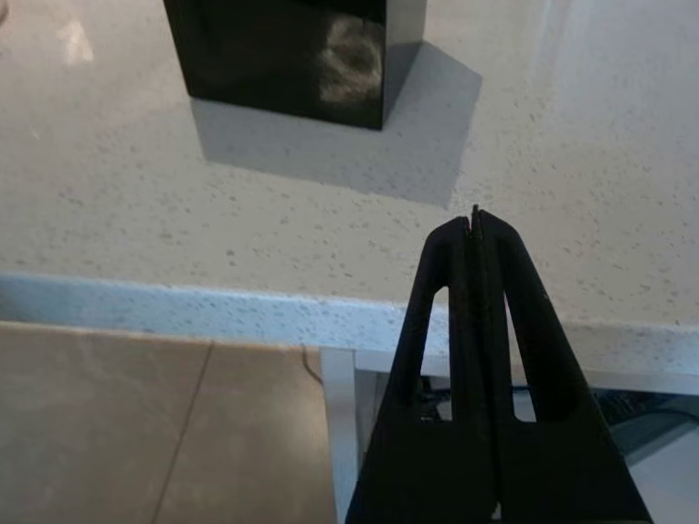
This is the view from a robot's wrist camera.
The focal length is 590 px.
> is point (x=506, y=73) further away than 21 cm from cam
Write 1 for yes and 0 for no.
1
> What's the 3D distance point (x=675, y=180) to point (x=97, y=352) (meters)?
Around 1.163 m.
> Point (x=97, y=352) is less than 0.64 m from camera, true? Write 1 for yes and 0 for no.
0
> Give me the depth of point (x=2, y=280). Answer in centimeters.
30.1 cm from the camera.
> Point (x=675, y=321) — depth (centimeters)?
Close to 27.5 cm.
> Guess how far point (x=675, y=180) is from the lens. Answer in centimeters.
About 33.8 cm.
